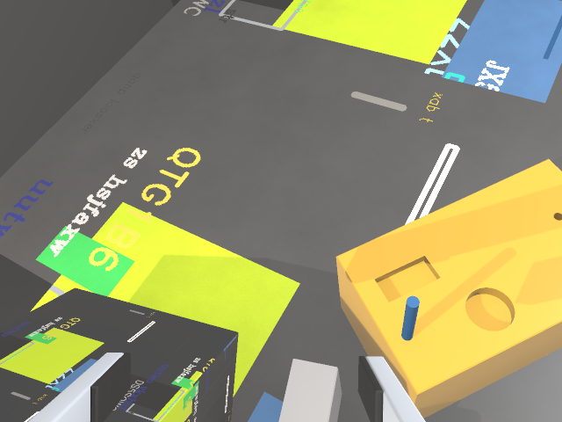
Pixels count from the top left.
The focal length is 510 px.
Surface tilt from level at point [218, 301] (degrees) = 0 deg
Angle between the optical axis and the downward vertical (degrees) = 35 deg
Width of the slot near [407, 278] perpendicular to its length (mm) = 12 mm
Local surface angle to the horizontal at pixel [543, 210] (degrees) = 0 deg
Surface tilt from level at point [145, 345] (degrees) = 41 deg
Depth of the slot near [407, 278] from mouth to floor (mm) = 5 mm
